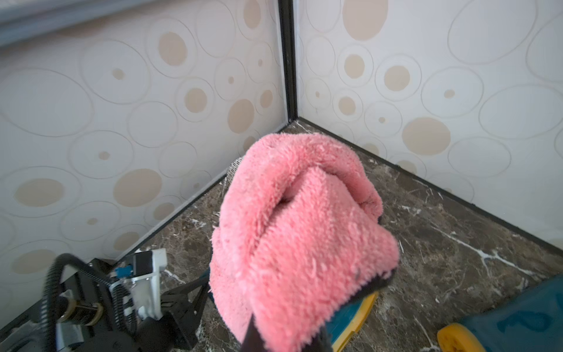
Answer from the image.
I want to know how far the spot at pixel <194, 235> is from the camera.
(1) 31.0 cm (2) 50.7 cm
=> (2) 50.7 cm
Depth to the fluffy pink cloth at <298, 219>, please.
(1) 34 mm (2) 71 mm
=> (2) 71 mm
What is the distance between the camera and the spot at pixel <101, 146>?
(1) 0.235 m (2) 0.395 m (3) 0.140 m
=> (2) 0.395 m
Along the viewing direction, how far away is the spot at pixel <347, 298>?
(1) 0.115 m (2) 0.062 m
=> (2) 0.062 m
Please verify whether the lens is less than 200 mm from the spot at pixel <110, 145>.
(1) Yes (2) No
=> (2) No
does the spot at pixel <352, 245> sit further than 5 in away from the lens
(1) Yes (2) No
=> (2) No
